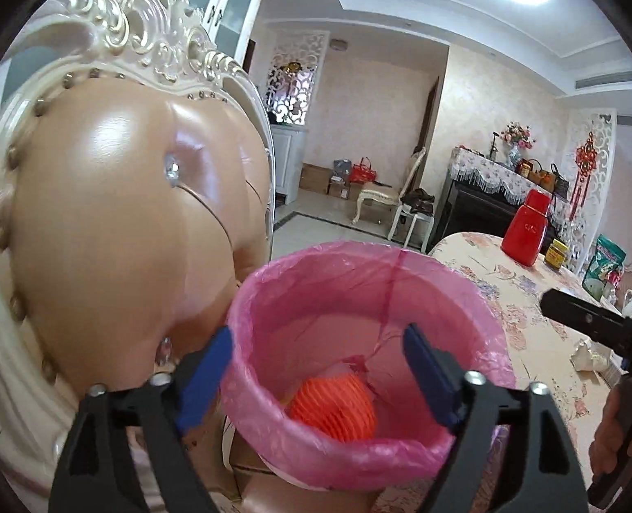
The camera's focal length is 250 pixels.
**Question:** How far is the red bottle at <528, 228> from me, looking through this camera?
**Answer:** Roughly 56.1 cm.

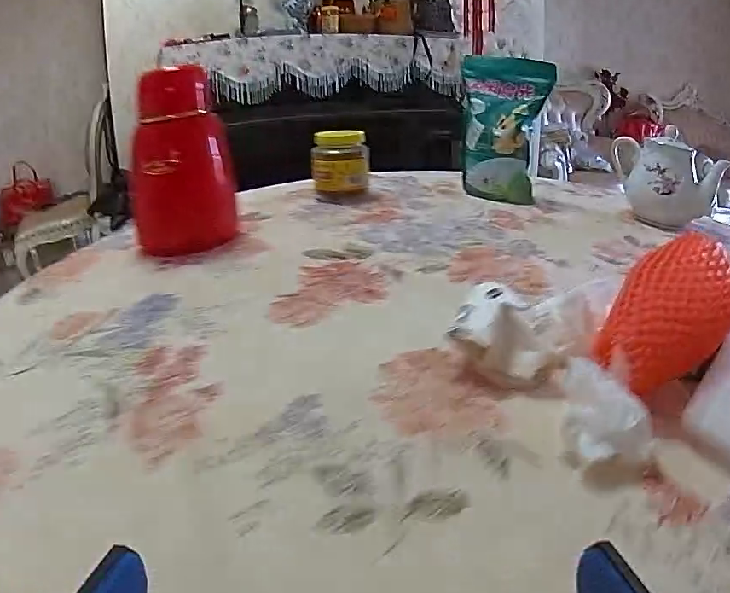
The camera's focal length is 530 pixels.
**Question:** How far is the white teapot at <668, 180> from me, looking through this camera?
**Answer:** Roughly 72.6 cm.

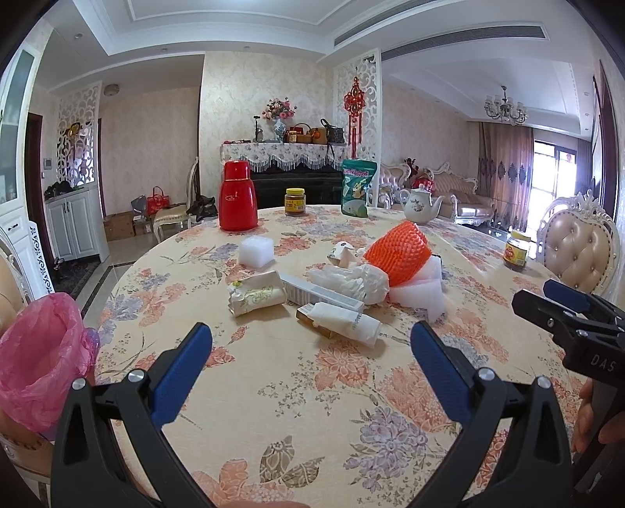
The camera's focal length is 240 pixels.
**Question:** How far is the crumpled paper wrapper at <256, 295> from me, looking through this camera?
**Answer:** Roughly 35.8 cm.

